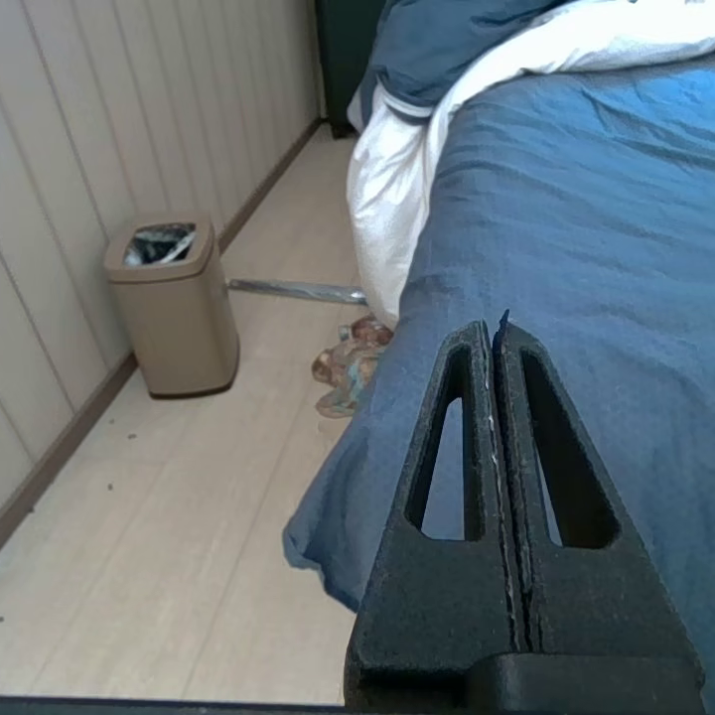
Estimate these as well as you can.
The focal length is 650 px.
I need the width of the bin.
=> about 6.1 inches
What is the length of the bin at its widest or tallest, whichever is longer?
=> about 11.7 inches
